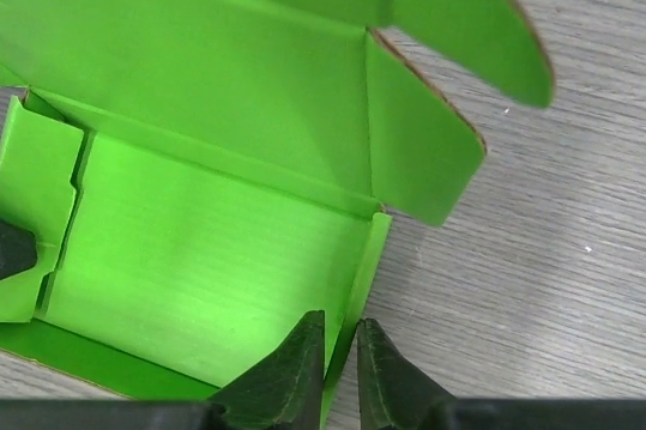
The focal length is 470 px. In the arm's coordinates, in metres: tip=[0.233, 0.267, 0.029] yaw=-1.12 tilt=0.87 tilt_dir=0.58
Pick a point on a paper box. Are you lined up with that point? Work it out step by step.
Paper box: at (211, 141)
Going straight down, the gripper lands at: (339, 326)
Gap right in the picture ≈ -0.038 m
Gap up in the picture ≈ 0.057 m
Picture right, in the arm's axes = (cos(yaw), sin(yaw)) = (cos(-1.12), sin(-1.12)) = (0.436, -0.900)
Picture up, in the arm's axes = (-sin(yaw), cos(yaw)) = (0.900, 0.436)
Move = gap right × picture right + gap up × picture up = -0.038 × (0.436, -0.900) + 0.057 × (0.900, 0.436) = (0.035, 0.059) m
Goal = tip + move = (0.233, 0.267) + (0.035, 0.059) = (0.268, 0.326) m
Distance to move = √(0.035² + 0.059²) = 0.069 m
Lined up (within 0.02 m)? 0.069 ≥ 0.02, so no
